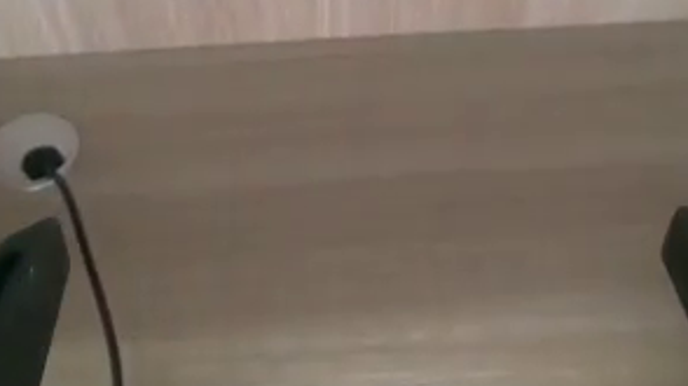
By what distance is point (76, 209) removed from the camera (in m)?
0.434

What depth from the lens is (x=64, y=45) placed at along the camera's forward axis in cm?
50.2

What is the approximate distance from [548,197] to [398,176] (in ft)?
0.287

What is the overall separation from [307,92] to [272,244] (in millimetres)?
115

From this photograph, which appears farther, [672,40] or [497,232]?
[672,40]

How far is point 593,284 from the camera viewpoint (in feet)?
1.377

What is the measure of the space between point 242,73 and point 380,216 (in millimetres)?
139

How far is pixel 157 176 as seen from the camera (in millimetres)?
452

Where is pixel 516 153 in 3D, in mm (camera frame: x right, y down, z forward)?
(102, -23, 471)

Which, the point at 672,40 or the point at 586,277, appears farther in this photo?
the point at 672,40

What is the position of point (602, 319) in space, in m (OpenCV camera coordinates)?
(0.137, 0.068, 0.408)

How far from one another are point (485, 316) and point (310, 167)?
13.6 centimetres

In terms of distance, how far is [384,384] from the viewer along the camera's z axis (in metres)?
0.381

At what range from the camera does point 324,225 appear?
0.436 m

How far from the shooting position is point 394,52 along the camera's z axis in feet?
1.692

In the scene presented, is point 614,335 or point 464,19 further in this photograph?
point 464,19

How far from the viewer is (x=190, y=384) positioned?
0.377 meters

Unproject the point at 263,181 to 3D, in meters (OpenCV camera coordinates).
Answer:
(-0.048, -0.006, 0.453)

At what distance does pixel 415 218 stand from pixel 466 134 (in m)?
0.071

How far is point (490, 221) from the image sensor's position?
44.2 cm

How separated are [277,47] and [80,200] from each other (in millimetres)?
165
